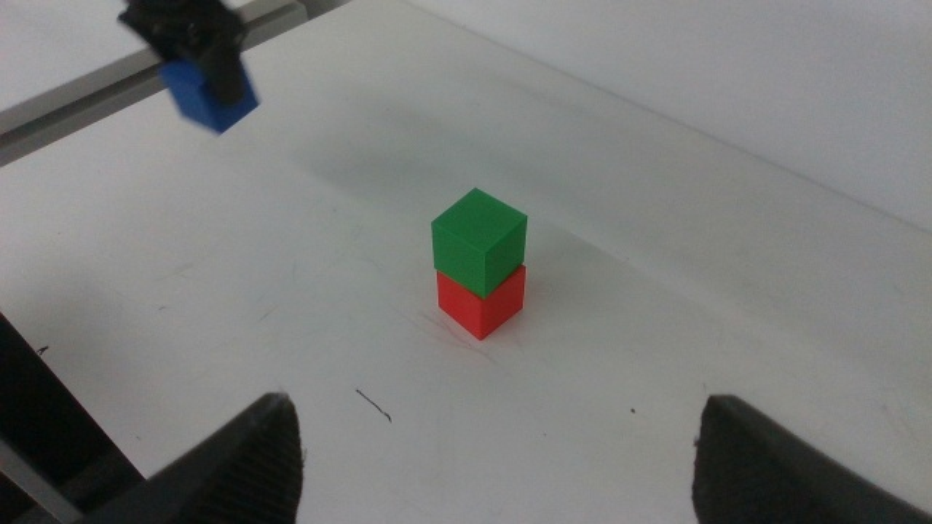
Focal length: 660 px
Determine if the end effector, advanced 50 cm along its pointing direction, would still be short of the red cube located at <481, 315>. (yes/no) No
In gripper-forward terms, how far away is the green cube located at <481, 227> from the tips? Approx. 33.9 cm
